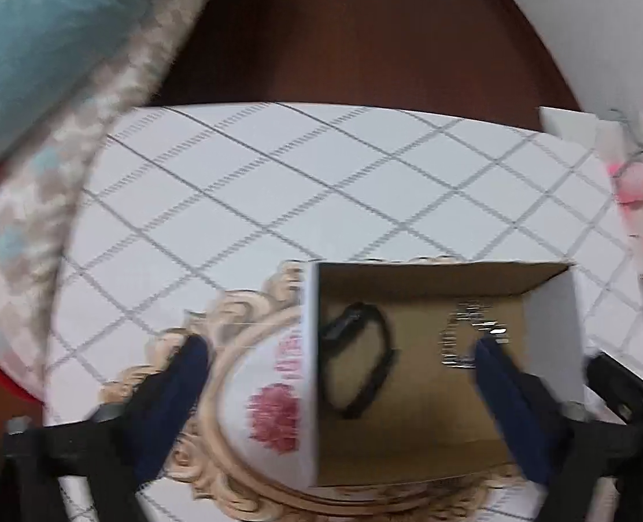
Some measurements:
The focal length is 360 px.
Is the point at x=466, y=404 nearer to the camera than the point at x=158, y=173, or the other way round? point at x=466, y=404
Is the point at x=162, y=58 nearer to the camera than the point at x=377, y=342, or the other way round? point at x=377, y=342
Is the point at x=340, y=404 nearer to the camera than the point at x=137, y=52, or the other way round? point at x=340, y=404
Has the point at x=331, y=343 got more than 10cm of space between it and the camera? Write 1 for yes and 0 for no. 1
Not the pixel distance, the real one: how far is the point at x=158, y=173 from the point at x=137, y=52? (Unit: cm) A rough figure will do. 21
